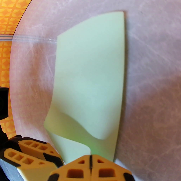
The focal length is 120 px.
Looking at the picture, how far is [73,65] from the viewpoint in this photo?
0.394ft

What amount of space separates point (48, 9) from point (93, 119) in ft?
0.68

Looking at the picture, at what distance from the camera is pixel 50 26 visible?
0.16 metres

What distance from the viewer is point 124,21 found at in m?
0.08

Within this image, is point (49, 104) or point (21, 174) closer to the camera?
point (21, 174)

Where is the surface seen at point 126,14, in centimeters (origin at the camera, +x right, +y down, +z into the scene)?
(2.8, -5.9, 7.3)

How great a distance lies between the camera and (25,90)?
0.26m

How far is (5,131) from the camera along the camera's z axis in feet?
1.70

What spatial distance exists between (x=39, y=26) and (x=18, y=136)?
0.20m

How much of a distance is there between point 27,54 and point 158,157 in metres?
0.30

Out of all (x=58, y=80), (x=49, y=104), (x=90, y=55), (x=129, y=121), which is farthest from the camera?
(x=49, y=104)

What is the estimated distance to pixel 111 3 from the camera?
0.266ft

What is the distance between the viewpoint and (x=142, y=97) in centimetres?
7.3

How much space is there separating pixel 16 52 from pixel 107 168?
0.46 meters

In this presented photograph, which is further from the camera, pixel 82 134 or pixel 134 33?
pixel 82 134

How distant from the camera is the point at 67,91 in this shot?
0.426 ft

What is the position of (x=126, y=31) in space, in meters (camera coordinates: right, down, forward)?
(0.026, -0.044, 0.076)
